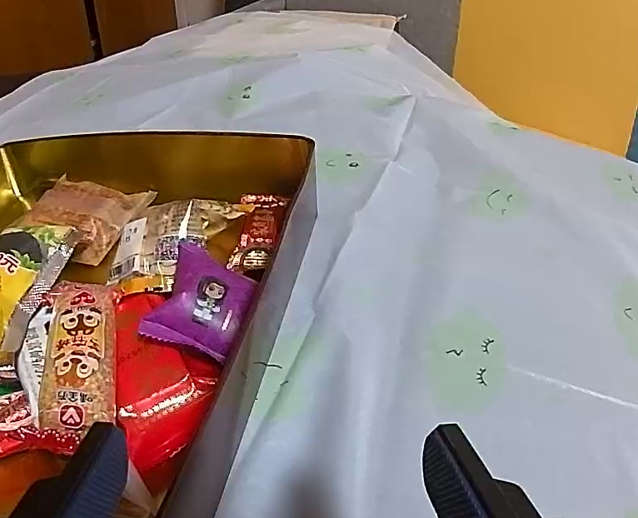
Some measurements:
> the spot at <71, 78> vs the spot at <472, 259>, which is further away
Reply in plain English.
Given the spot at <71, 78> and the spot at <472, 259>, the farther one from the lens is the spot at <71, 78>.
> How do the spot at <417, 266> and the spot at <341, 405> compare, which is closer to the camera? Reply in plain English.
Of the spot at <341, 405> and the spot at <417, 266>, the one nearer the lens is the spot at <341, 405>.
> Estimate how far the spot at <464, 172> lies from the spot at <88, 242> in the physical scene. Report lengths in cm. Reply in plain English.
Straight-line distance, the spot at <88, 242> to the spot at <464, 172>: 28.5 cm.
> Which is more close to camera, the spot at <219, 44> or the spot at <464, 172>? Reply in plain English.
The nearer to the camera, of the spot at <219, 44> and the spot at <464, 172>, is the spot at <464, 172>.
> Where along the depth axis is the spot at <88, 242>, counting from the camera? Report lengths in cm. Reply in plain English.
The depth of the spot at <88, 242> is 30.5 cm.
